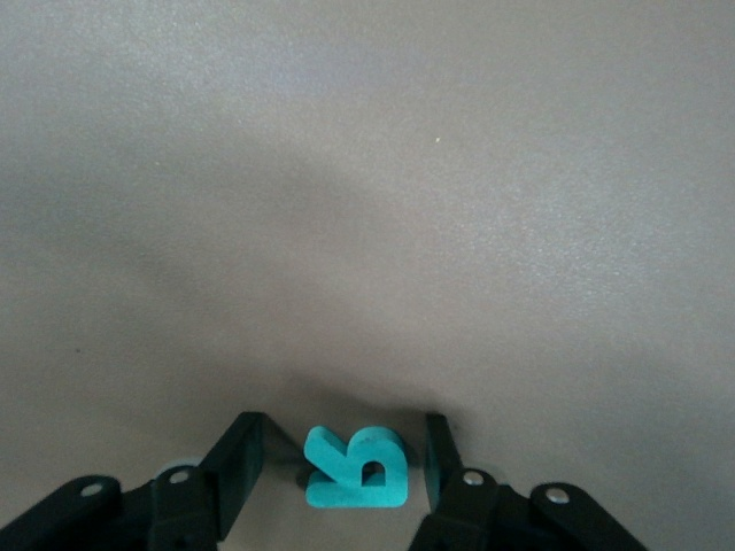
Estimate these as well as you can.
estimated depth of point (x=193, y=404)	0.15 meters
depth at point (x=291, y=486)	0.15 meters
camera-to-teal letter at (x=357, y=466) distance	0.14 meters
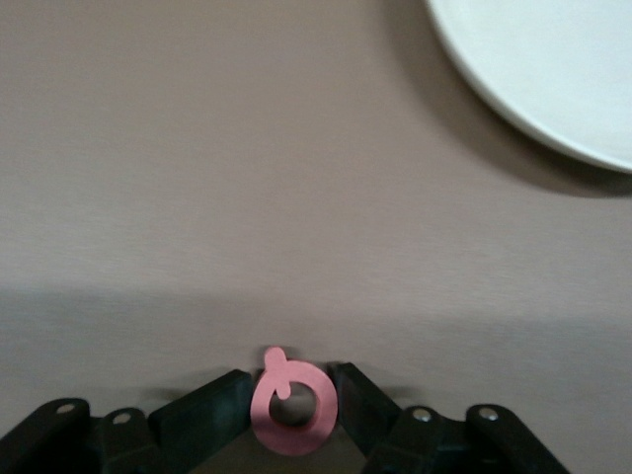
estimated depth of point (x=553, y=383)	0.15 meters
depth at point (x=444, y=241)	0.16 meters
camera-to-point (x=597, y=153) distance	0.15 meters
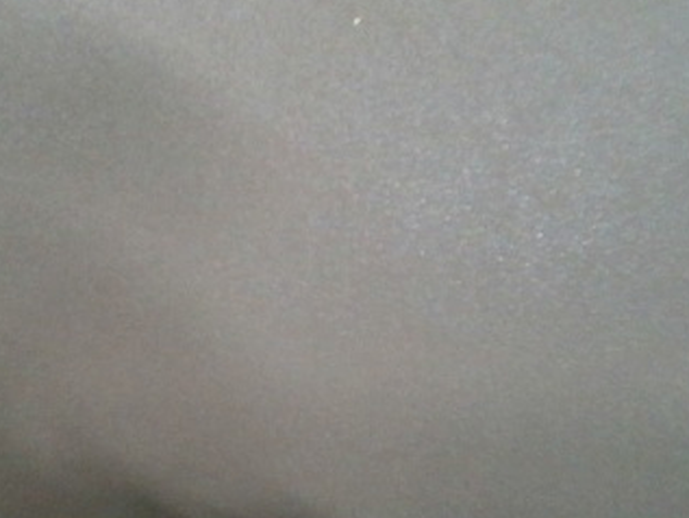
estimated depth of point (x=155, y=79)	0.14 meters
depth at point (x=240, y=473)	0.15 meters
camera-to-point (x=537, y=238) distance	0.15 meters
